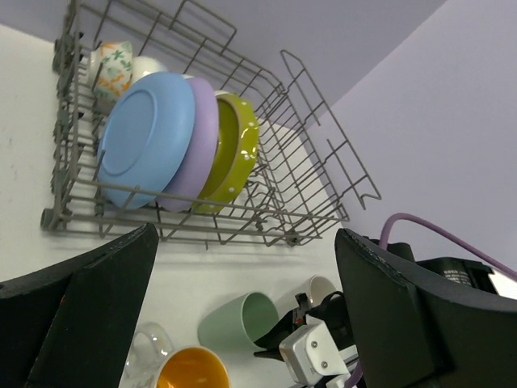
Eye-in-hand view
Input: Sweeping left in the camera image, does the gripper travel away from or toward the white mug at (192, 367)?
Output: toward
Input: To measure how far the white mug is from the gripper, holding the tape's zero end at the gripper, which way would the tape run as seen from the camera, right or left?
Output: left
